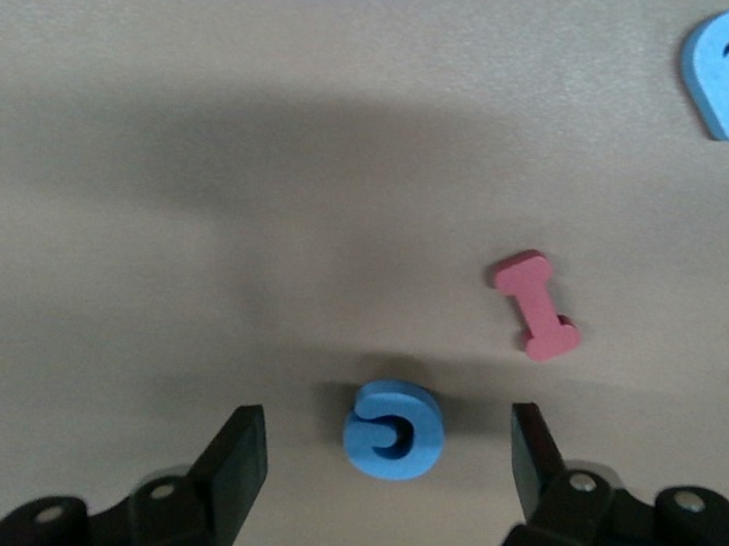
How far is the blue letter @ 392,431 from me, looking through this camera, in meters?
Roughly 0.164 m.
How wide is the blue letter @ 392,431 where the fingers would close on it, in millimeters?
Roughly 31 mm.
